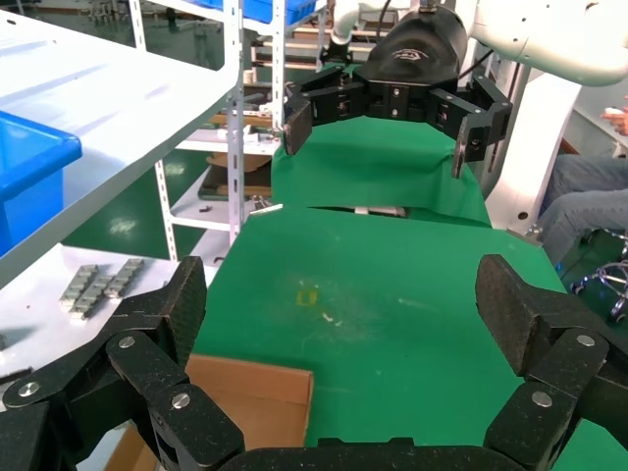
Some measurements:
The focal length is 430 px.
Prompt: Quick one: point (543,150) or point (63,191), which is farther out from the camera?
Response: point (543,150)

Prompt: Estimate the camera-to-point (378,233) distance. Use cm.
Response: 87.8

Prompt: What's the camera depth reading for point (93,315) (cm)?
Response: 80.1

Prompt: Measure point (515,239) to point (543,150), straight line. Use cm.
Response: 114.4

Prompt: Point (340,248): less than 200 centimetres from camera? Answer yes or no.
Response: yes

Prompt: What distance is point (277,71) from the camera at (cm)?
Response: 134.4

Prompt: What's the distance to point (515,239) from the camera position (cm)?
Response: 87.8

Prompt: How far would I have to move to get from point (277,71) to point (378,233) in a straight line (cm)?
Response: 73.5

